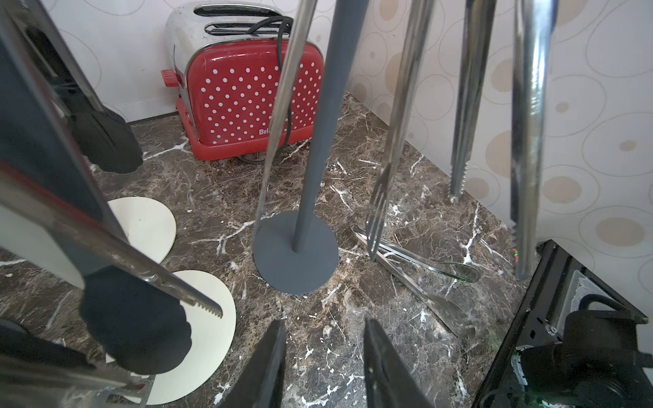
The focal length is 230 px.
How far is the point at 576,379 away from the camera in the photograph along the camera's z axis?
25.7 cm

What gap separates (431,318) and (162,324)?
0.373 m

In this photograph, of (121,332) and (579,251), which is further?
(579,251)

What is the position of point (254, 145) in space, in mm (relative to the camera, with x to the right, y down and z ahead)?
(-139, -109, 459)

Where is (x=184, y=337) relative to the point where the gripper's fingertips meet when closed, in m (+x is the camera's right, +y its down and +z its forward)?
(-0.082, 0.023, 0.038)

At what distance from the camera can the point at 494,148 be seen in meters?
0.540

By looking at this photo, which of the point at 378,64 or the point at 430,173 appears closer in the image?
the point at 430,173

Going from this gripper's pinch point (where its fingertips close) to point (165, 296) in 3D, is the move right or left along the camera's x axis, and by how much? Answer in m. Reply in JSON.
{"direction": "left", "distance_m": 0.076}

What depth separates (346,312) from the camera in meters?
0.341

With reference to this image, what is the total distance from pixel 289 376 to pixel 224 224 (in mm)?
229

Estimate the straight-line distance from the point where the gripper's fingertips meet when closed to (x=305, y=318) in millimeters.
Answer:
253

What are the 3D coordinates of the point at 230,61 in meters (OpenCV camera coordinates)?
(-0.136, -0.195, 0.333)

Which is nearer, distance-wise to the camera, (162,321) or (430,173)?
(162,321)

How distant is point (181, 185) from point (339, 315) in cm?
34.0

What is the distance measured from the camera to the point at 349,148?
1.834 ft

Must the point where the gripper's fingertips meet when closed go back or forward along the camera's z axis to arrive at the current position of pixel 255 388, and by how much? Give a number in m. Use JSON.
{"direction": "back", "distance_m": 0.034}

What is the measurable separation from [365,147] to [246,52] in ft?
1.079

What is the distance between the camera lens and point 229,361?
0.280m

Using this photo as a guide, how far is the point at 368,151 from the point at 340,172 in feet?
0.369

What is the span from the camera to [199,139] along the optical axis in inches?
16.25

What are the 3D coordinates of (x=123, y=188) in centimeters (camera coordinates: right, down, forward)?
(-33.2, -2.3, 37.9)

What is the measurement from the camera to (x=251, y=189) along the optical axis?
16.98 inches

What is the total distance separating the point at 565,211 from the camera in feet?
1.603

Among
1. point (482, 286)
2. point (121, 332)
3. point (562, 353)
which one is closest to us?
point (121, 332)

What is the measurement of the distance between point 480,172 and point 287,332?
577mm

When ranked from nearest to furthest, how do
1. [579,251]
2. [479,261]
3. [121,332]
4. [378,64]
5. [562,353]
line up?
[121,332] → [562,353] → [479,261] → [579,251] → [378,64]

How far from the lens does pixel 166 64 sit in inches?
18.40
